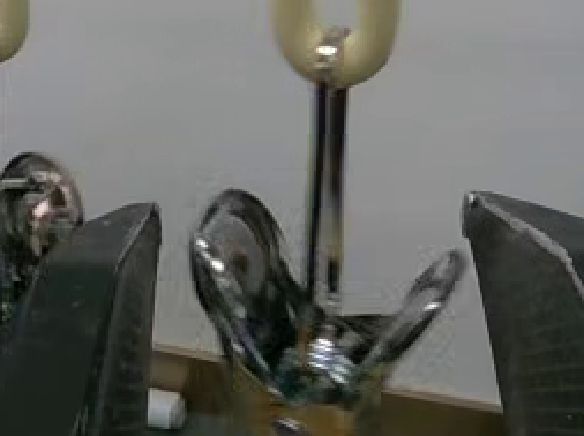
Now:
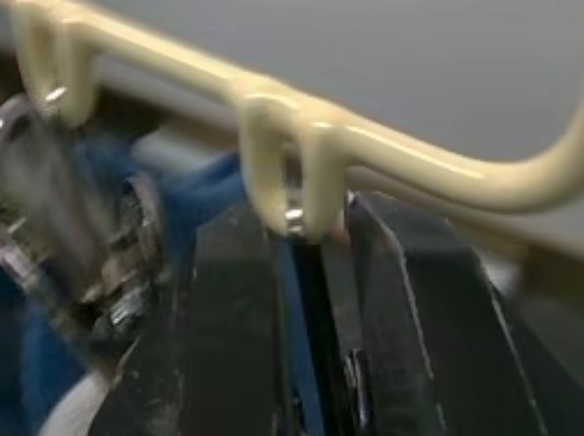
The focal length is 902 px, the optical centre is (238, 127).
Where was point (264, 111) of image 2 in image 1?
moved
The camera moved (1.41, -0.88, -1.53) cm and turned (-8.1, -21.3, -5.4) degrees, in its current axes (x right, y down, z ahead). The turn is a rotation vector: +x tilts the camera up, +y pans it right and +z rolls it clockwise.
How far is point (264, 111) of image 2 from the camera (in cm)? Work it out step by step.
In image 1: it moved, so can't triangulate
Estimated depth ≈ 9.1 cm
